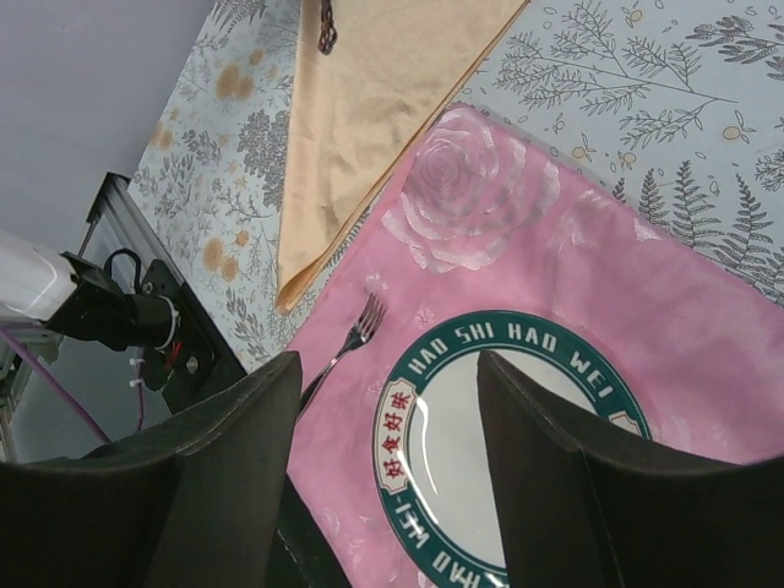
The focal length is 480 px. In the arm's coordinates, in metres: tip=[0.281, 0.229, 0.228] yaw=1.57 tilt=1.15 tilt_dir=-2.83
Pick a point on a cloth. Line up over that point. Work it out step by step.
Cloth: pixel (401, 58)
Spot straight below the gripper: (567, 375)
Error right in the picture ≈ -0.130 m
Error up in the picture ≈ 0.287 m
Picture right, in the arm's axes = (cos(yaw), sin(yaw)) = (cos(1.57), sin(1.57)) = (0.001, 1.000)
Picture up, in the arm's axes = (-sin(yaw), cos(yaw)) = (-1.000, 0.001)
Move = error right · picture right + error up · picture up = -0.130 · (0.001, 1.000) + 0.287 · (-1.000, 0.001) = (-0.287, -0.130) m
Target = tip + move = (0.281, 0.229) + (-0.287, -0.130) = (-0.006, 0.099) m
Distance to move = √((-0.287)² + (-0.130)²) = 0.315 m
Lined up to begin with (within 0.02 m)? 0.315 ≥ 0.02, so no
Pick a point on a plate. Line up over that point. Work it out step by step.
Plate: pixel (429, 437)
Spot straight below the gripper: (567, 375)
Error right in the picture ≈ -0.107 m
Error up in the picture ≈ -0.045 m
Picture right, in the arm's axes = (cos(yaw), sin(yaw)) = (cos(1.57), sin(1.57)) = (0.001, 1.000)
Picture up, in the arm's axes = (-sin(yaw), cos(yaw)) = (-1.000, 0.001)
Move = error right · picture right + error up · picture up = -0.107 · (0.001, 1.000) + (-0.045) · (-1.000, 0.001) = (0.045, -0.107) m
Target = tip + move = (0.281, 0.229) + (0.045, -0.107) = (0.326, 0.122) m
Distance to move = √(0.045² + (-0.107)²) = 0.116 m
Lined up to begin with (within 0.02 m)? 0.116 ≥ 0.02, so no
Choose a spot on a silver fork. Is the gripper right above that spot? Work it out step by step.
Silver fork: pixel (360, 333)
Spot straight below the gripper: (567, 375)
Error right in the picture ≈ -0.178 m
Error up in the picture ≈ 0.039 m
Picture right, in the arm's axes = (cos(yaw), sin(yaw)) = (cos(1.57), sin(1.57)) = (0.001, 1.000)
Picture up, in the arm's axes = (-sin(yaw), cos(yaw)) = (-1.000, 0.001)
Move = error right · picture right + error up · picture up = -0.178 · (0.001, 1.000) + 0.039 · (-1.000, 0.001) = (-0.039, -0.178) m
Target = tip + move = (0.281, 0.229) + (-0.039, -0.178) = (0.242, 0.051) m
Distance to move = √((-0.039)² + (-0.178)²) = 0.182 m
Lined up (within 0.02 m)? 0.182 ≥ 0.02, so no
